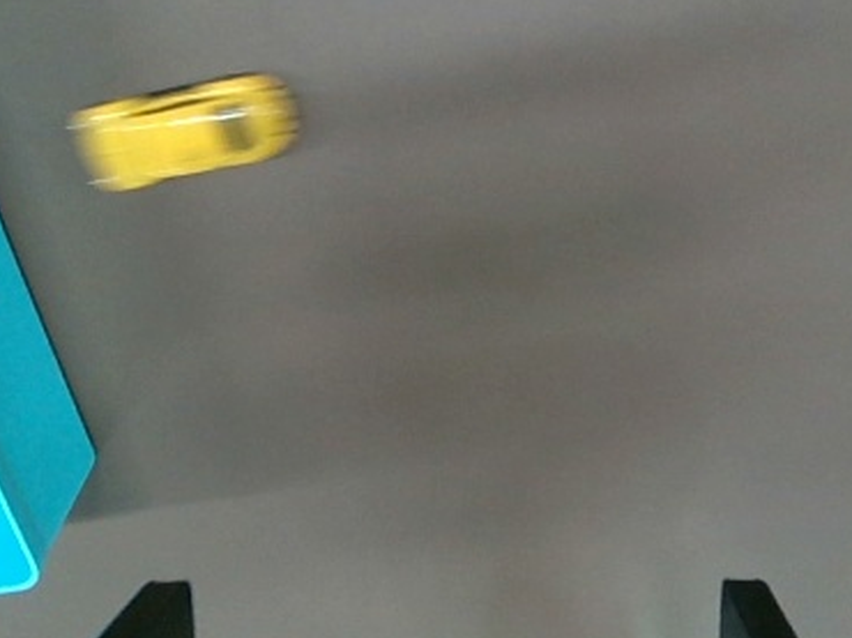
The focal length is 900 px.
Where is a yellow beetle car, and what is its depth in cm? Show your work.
Position in the image: (236, 120)
Edges: (80, 154), (296, 107)
Apparent size = √((296 - 80)² + (154 - 107)²) = 221 px
Physical size ≈ 12.5 cm
Depth = focal length · physical size / apparent size = 900 · 12.5 / 221 = 50.9 cm
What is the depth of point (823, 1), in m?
0.457
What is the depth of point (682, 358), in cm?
54.2
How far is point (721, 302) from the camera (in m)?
0.527
